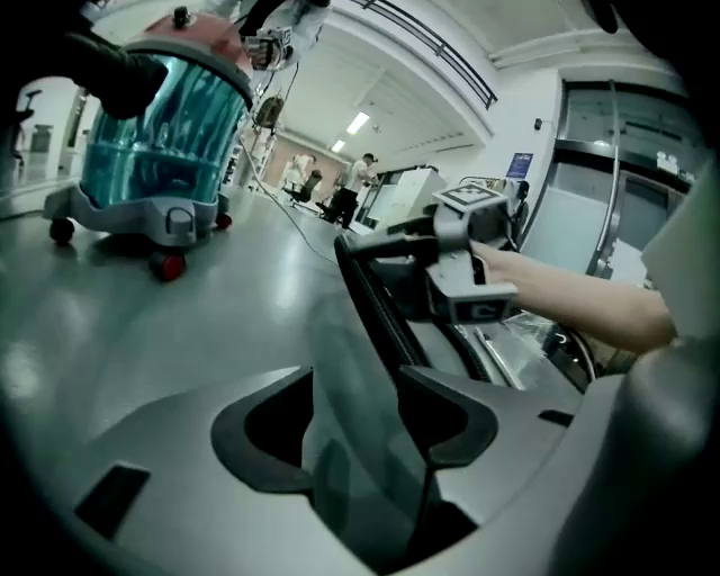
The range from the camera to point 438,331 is 51 centimetres.
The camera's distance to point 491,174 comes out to 191 centimetres.
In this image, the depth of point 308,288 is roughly 37 centimetres.
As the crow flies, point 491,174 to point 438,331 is 285 centimetres.
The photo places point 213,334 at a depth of 16 centimetres.
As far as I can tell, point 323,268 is 52 centimetres from the camera.
